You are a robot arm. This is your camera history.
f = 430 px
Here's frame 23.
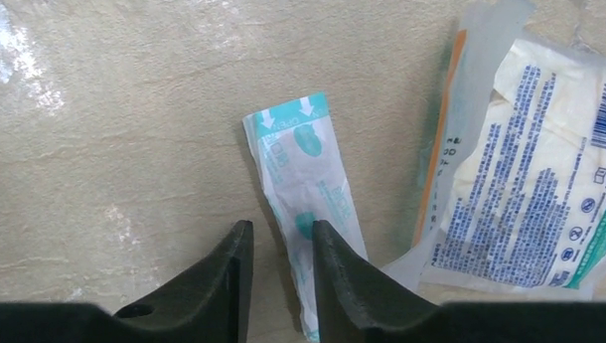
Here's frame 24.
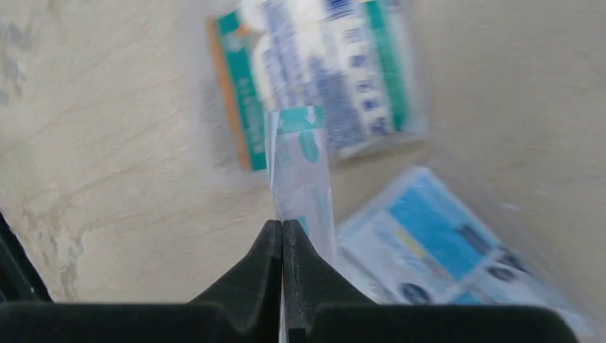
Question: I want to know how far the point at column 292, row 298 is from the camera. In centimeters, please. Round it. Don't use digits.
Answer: eight centimetres

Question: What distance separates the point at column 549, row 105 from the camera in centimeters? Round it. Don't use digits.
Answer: nineteen centimetres

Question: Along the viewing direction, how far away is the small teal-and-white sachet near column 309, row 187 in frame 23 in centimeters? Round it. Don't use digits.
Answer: fifteen centimetres

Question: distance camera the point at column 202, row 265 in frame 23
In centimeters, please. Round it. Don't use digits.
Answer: ten centimetres

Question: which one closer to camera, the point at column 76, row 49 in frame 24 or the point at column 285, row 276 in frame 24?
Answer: the point at column 285, row 276 in frame 24

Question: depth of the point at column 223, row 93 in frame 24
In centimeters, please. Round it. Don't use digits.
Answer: twenty-two centimetres

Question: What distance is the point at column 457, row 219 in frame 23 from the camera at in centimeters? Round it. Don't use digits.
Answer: sixteen centimetres

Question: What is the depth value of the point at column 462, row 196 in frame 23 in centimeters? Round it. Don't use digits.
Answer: sixteen centimetres

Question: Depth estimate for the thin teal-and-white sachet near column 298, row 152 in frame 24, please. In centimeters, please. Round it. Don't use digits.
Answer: fifteen centimetres

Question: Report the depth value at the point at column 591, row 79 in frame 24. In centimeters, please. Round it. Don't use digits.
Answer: nineteen centimetres

